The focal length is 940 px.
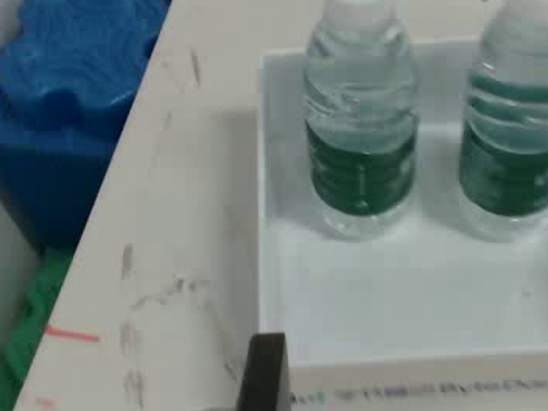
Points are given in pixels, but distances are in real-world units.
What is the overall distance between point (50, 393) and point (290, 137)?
0.690 ft

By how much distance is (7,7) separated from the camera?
761 mm

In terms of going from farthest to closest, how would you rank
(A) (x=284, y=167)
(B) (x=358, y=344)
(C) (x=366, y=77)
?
(A) (x=284, y=167)
(B) (x=358, y=344)
(C) (x=366, y=77)

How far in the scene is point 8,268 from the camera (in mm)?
824

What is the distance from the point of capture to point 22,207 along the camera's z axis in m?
0.798

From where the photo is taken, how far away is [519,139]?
46.2 centimetres

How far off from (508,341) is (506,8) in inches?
7.39

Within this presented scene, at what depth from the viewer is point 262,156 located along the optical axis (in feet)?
1.642

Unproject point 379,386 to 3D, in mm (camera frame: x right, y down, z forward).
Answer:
(51, 89, 455)

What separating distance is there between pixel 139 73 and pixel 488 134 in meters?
0.302

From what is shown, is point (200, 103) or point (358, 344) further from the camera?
point (200, 103)

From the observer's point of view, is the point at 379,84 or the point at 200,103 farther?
the point at 200,103

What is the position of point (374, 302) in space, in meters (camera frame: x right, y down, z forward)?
(0.057, 0.056, 0.531)

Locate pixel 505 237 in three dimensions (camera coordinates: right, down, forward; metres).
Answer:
(0.134, 0.018, 0.537)

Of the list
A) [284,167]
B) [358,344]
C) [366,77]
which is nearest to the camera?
[366,77]

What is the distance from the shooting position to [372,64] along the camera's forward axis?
43.8cm

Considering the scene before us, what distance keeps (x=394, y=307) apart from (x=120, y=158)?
205 mm

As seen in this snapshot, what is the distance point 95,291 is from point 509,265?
241mm

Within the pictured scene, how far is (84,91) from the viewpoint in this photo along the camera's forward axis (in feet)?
2.243

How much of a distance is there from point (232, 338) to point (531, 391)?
0.549 ft

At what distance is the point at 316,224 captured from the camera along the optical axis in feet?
1.850

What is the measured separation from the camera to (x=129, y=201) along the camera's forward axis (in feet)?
1.937

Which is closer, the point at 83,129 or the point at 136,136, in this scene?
the point at 136,136
